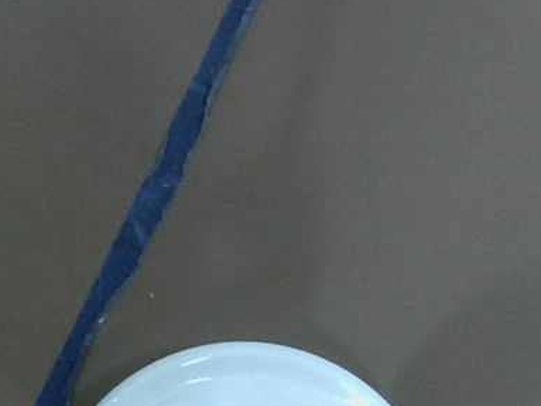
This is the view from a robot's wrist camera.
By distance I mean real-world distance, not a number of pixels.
Q1. I'd like to know the distance between pixel column 345, row 361 and pixel column 120, row 87.
A1. ~100 millimetres

Q2. I want to know how far pixel column 359, row 328 is from the camera.
A2. ~188 millimetres

Q3. What is the true 3D distance from pixel column 319, row 3 to pixel column 406, row 326?
A3. ~93 millimetres

Q4. For this image, determine the depth of pixel column 506, row 227.
A4. ~192 millimetres

Q5. Checking: how far is pixel column 345, row 361 from my camera right now?
A5. ~187 millimetres

Q6. what depth is pixel column 319, row 3 at
A6. ~189 millimetres

